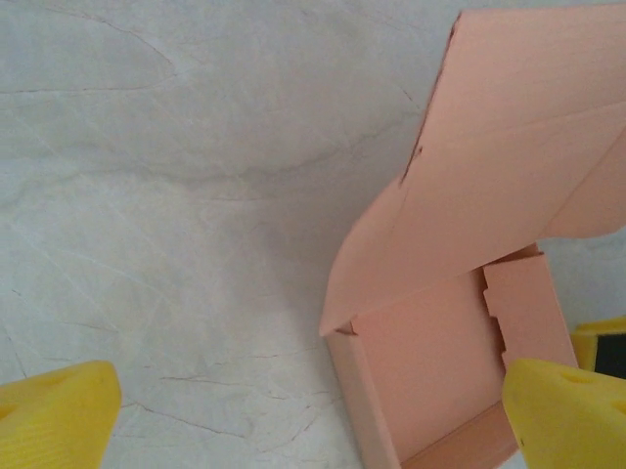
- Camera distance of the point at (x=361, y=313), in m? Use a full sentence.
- The point at (x=361, y=313) lies at roughly 0.234 m from the camera.
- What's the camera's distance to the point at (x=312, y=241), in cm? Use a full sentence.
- The range from the camera to the point at (x=312, y=241) is 23.5 cm.
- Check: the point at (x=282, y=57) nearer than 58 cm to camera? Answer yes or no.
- yes
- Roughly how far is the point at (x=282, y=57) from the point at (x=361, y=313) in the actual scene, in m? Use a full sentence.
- Going straight from the point at (x=282, y=57) to the point at (x=361, y=313) covers 0.169 m.
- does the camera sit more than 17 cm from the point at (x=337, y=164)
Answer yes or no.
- yes
